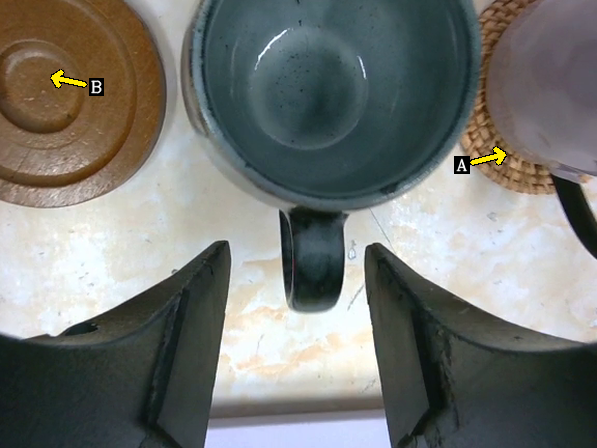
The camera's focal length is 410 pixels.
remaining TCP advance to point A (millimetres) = 71
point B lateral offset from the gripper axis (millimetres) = left by 113
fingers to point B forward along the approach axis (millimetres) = 79
